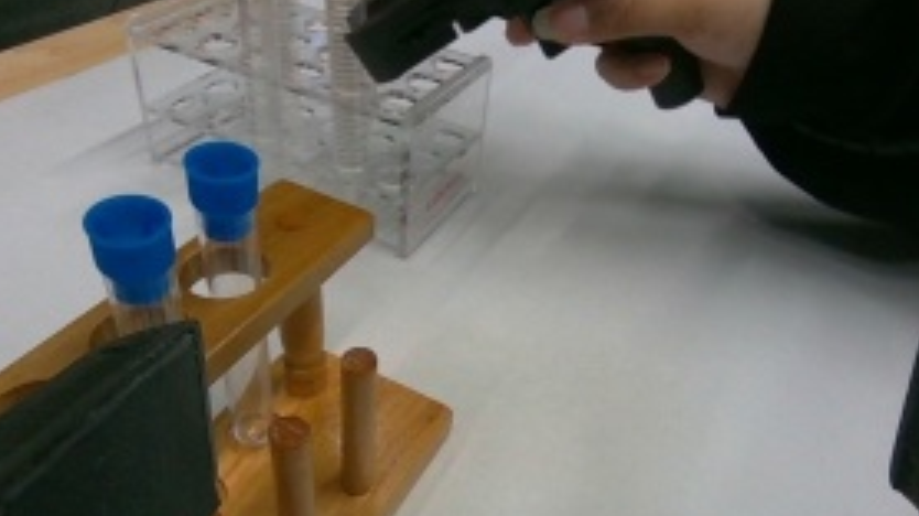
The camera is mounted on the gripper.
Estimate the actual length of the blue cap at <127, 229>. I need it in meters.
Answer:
0.022 metres end to end.
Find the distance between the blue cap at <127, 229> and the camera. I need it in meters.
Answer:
About 0.144 metres from the camera.
